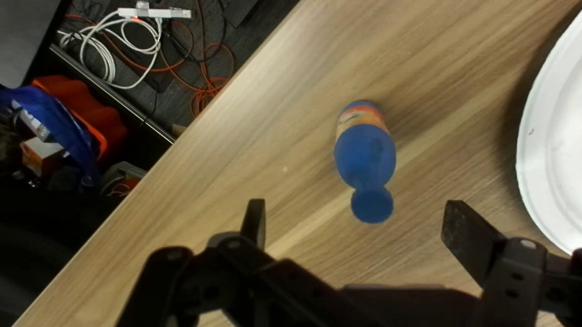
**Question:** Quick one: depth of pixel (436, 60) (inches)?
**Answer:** I'd say 8.3 in.

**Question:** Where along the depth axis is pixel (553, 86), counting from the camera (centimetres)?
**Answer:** About 18.6 cm from the camera.

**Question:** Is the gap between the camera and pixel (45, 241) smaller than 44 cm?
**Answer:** no

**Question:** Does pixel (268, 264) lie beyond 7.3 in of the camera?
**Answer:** no

